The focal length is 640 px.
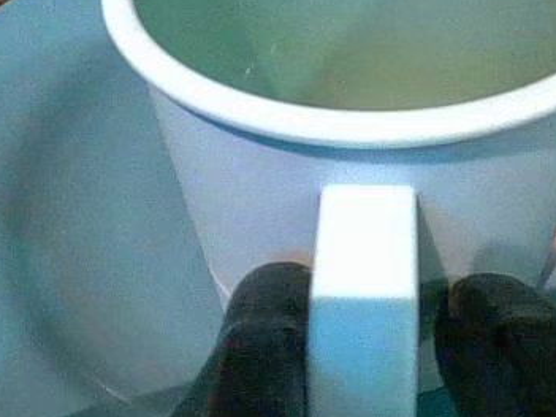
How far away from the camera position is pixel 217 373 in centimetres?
6.9

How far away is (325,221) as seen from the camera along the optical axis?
8.4cm

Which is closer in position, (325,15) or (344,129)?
(344,129)

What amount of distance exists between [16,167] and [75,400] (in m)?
0.072

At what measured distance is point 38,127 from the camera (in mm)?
181

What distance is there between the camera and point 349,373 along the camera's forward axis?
7.5 centimetres

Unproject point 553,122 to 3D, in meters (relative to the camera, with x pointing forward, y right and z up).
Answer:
(0.082, 0.036, 0.011)

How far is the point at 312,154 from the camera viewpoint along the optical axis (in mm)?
85

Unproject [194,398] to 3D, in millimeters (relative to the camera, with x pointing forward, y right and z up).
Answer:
(68, -9, -20)

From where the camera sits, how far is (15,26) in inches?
7.63

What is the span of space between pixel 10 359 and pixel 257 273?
0.064 m

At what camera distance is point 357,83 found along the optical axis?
16.5 centimetres

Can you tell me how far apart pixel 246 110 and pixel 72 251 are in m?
0.090

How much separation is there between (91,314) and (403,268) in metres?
0.090

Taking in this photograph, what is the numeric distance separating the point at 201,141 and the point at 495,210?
0.044 metres

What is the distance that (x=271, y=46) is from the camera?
0.493 feet

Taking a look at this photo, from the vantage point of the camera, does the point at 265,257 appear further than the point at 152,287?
No

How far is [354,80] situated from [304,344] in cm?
10.1

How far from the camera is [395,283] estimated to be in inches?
2.93

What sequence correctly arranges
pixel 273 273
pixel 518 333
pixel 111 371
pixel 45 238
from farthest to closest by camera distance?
pixel 45 238 > pixel 111 371 > pixel 273 273 > pixel 518 333

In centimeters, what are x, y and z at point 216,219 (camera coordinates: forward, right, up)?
(11.5, -1.1, -0.2)

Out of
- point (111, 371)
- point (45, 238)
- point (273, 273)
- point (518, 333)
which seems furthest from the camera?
point (45, 238)

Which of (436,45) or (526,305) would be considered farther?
(436,45)
